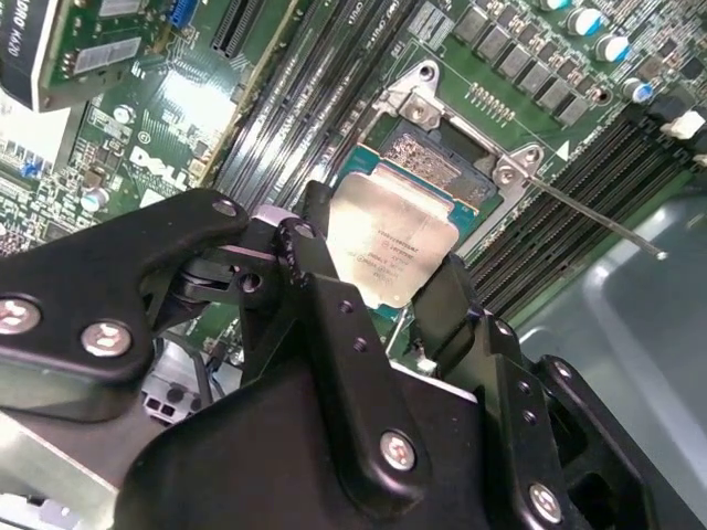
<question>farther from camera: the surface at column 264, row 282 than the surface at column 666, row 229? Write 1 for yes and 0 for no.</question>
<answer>0</answer>
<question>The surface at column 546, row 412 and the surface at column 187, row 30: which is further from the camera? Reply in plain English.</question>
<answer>Depth comparison of the surface at column 546, row 412 and the surface at column 187, row 30: the farther is the surface at column 187, row 30.</answer>
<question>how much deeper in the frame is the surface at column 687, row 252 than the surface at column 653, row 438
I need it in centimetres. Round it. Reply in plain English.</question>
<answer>With the surface at column 653, row 438 set to zero depth, the surface at column 687, row 252 sits at 3 cm.</answer>
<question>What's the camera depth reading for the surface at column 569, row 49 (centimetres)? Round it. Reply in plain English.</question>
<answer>Along the camera's viewing axis, the surface at column 569, row 49 is 16 cm out.</answer>
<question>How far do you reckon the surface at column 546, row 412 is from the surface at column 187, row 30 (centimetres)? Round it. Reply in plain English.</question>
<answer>The surface at column 187, row 30 lies at a distance from the surface at column 546, row 412 of about 18 cm.</answer>
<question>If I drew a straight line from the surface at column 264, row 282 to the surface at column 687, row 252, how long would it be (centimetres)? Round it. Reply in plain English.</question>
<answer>The estimated distance from the surface at column 687, row 252 to the surface at column 264, row 282 is 18 cm.</answer>
